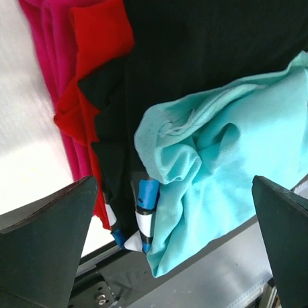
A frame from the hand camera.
<question>Align with the magenta-pink t-shirt at (43,25): left or right? Tell me briefly.</question>
<answer>Left.</answer>
<question>If the end effector travels 20 centimeters straight along where it's pointed, does it stop short of the magenta-pink t-shirt at (43,25)?</question>
<answer>No.</answer>
